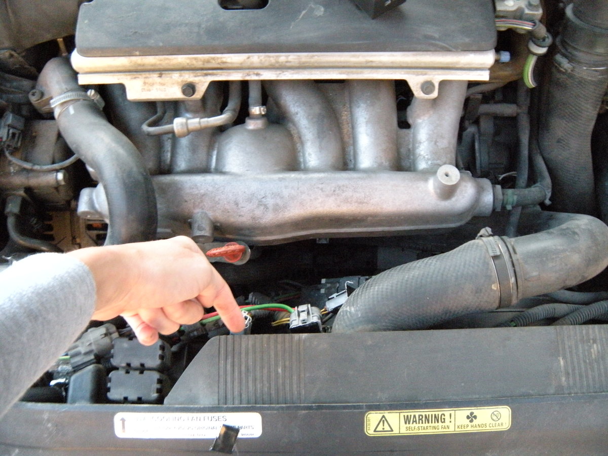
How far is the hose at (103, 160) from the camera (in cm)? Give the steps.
Endpoints: (51, 59), (144, 241)
Physical size ≈ 21.6 cm
Size in pixels = sqrt((144 - 51)^2 + (241 - 59)^2) = 204 px
Focal length ≈ 610 px
Distance = focal length * physical size / size in pixels = 610 * 21.6 / 204 = 64.6 cm
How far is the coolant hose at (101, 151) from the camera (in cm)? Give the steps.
Endpoints: (51, 59), (144, 241)
Physical size ≈ 21.6 cm
Size in pixels = sqrt((144 - 51)^2 + (241 - 59)^2) = 204 px
Distance = focal length * physical size / size in pixels = 610 * 21.6 / 204 = 64.6 cm
